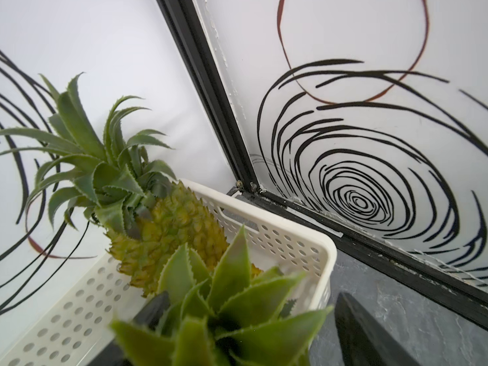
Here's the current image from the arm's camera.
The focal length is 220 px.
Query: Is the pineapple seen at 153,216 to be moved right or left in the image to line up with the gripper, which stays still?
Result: right
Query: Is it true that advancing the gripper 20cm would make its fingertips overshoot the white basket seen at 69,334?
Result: yes
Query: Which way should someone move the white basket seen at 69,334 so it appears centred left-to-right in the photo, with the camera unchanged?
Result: right
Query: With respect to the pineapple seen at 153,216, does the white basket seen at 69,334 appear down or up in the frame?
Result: down
